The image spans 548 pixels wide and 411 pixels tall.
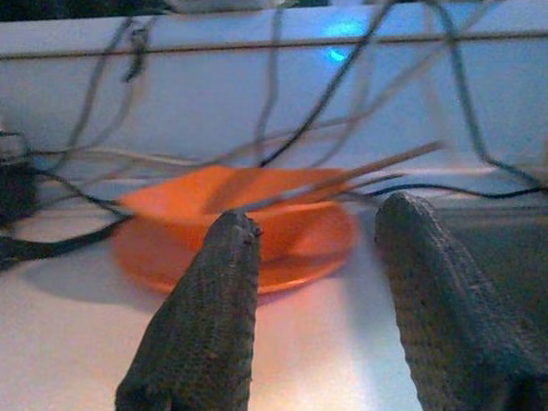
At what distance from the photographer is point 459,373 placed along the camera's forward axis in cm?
5.8

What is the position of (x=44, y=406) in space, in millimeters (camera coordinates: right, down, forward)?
(-117, 103, 204)

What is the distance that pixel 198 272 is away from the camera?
0.073 metres

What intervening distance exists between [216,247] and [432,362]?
1.79 inches

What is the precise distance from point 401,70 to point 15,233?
470 millimetres

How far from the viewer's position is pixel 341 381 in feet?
0.652

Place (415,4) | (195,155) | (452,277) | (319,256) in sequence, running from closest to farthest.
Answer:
(452,277) → (319,256) → (415,4) → (195,155)

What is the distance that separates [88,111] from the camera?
50.3cm

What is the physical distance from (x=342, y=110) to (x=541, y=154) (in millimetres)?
255

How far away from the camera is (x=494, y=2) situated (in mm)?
407

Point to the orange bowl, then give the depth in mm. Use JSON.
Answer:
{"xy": [303, 246], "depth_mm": 339}

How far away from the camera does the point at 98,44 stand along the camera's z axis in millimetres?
458

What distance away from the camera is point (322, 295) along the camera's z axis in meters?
0.282

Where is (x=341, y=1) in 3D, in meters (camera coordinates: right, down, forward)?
(0.080, -0.242, 0.454)

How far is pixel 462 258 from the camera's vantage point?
0.221 feet

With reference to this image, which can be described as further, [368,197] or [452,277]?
[368,197]

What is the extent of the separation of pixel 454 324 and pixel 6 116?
60.5 centimetres

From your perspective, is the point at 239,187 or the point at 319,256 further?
the point at 239,187
